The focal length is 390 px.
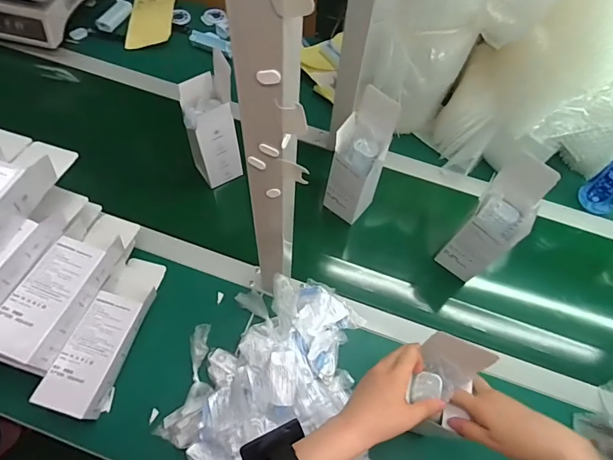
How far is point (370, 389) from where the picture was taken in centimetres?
43.2

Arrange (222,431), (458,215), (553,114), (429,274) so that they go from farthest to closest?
(429,274) > (458,215) > (553,114) > (222,431)

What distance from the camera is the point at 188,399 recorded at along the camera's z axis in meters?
0.58

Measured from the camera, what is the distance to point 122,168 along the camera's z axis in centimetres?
116.2

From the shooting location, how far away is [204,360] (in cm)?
60.2

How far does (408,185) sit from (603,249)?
1.472ft

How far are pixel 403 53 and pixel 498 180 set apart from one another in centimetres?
26.9

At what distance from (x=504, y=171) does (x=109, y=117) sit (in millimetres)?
995

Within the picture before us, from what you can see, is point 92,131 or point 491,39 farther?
point 92,131

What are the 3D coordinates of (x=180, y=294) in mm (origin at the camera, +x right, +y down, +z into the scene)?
(-211, 109, 667)

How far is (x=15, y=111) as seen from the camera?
1097 mm

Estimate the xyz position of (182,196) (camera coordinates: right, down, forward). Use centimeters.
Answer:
(-37.2, -10.0, 119.2)

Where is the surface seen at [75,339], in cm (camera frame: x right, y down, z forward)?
(-32.2, 15.3, 55.7)

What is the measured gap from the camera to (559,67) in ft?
1.99

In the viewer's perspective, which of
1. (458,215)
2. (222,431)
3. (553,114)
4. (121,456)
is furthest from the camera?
(458,215)

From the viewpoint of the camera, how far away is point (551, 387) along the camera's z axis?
636mm

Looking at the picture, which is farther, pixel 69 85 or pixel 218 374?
pixel 69 85

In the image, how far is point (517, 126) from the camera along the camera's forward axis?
66.5cm

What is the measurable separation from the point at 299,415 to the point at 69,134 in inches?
39.93

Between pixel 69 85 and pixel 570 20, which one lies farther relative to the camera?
pixel 69 85

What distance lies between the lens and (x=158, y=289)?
66.7 centimetres

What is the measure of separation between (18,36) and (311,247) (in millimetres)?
863
